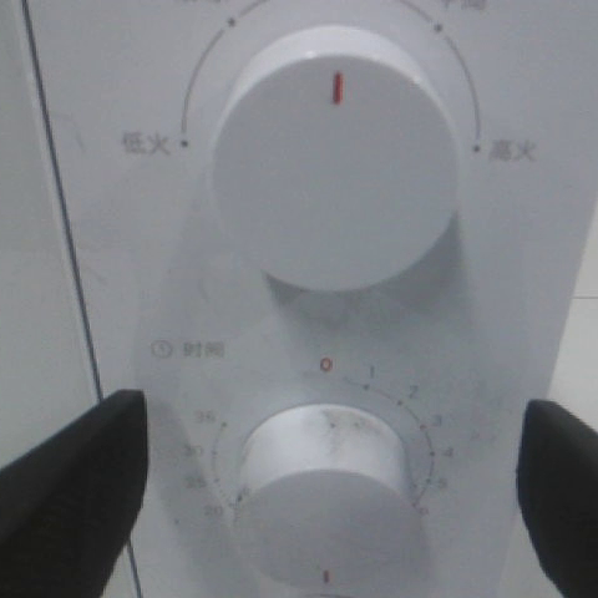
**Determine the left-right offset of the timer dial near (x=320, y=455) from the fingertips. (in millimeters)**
left by 4 millimetres

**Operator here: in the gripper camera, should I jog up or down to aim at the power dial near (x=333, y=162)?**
up

